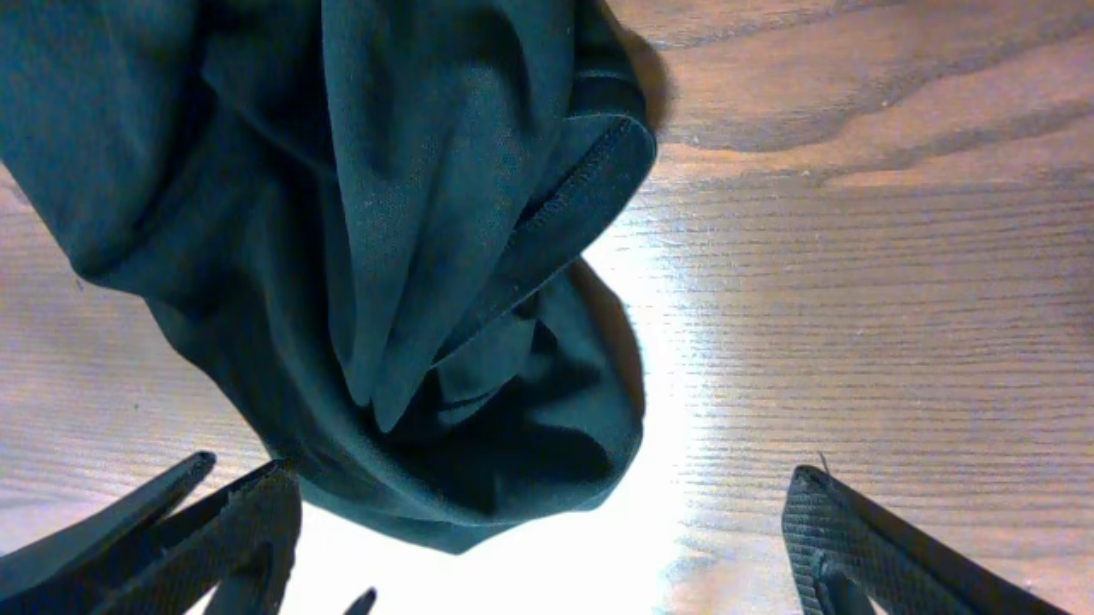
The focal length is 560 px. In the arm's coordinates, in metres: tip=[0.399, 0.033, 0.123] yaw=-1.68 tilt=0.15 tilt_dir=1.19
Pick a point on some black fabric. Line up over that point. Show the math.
Black fabric: at (317, 250)
Where the gripper would land: (593, 264)
Offset right in the image ~ -0.091 m
Offset up in the image ~ 0.014 m
Image right, in the arm's axes = (cos(yaw), sin(yaw)) = (cos(-1.68), sin(-1.68)) = (-0.109, -0.994)
Image up, in the arm's axes = (-sin(yaw), cos(yaw)) = (0.994, -0.109)
Move = offset right * image right + offset up * image up = -0.091 * (-0.109, -0.994) + 0.014 * (0.994, -0.109) = (0.024, 0.089) m
Goal = tip + move = (0.399, 0.033) + (0.024, 0.089) = (0.423, 0.122) m
Distance to move = sqrt(0.024**2 + 0.089**2) = 0.092 m
Lined up to begin with (within 0.02 m)? 0.092 >= 0.02, so no
